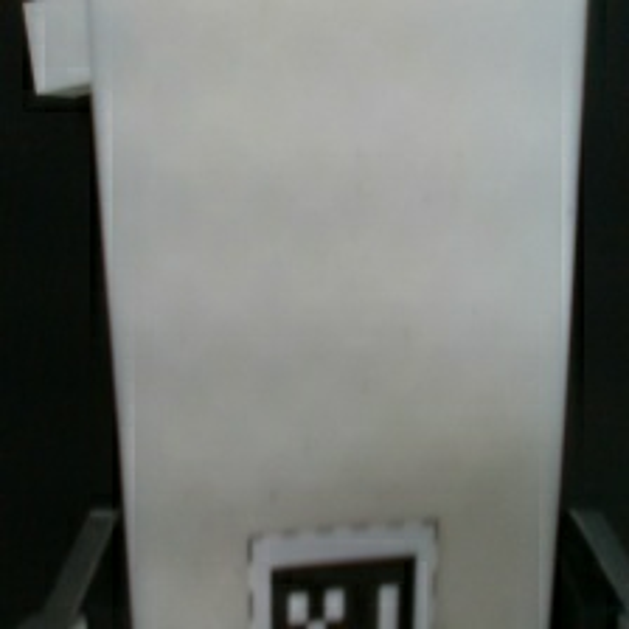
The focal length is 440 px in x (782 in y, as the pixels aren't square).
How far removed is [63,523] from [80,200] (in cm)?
9.9

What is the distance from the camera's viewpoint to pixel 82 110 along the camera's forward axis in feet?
0.69

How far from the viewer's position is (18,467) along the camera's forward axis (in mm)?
235

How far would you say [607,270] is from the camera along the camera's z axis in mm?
225

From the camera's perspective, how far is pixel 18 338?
0.23 meters

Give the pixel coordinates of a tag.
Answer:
(343, 585)

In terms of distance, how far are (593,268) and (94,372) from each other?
0.840 ft

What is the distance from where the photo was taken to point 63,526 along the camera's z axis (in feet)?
0.78

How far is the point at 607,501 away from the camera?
0.24 m

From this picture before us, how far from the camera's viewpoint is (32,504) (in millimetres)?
237

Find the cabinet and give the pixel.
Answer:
[338,282]

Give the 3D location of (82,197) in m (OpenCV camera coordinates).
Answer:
(-0.115, -0.031, 0.217)

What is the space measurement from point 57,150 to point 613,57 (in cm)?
26.7

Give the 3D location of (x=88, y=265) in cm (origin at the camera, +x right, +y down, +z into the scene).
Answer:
(-11.4, -1.2, 22.1)

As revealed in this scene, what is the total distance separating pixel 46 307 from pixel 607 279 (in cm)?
28.4

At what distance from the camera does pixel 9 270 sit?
221 mm
